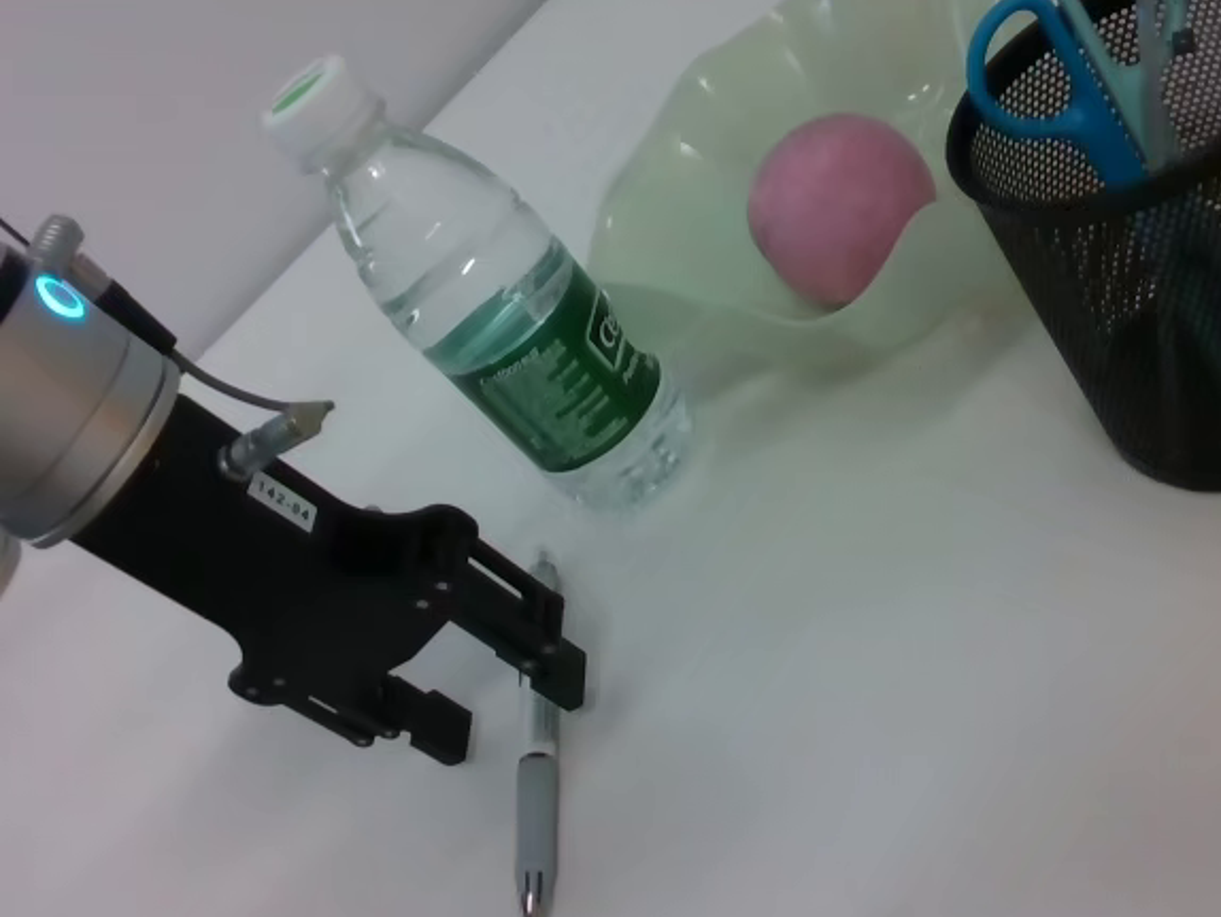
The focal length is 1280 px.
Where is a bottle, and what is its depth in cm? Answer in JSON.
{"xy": [486, 307], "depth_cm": 40.7}
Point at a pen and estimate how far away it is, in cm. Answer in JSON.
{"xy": [534, 792], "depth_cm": 38.8}
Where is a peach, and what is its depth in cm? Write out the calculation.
Pixel: (834, 207)
Edges: (776, 274), (890, 126)
Apparent span = sqrt((890 - 776)^2 + (274 - 126)^2) = 187 px
Real span ≈ 6.3 cm
Distance = focal length * real span / apparent span = 1280 * 6.3 / 187 = 43.1 cm
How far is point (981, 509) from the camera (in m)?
0.37
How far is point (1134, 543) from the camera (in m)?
0.33
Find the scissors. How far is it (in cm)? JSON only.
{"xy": [1058, 71], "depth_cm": 32.1}
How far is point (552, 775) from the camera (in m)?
0.39
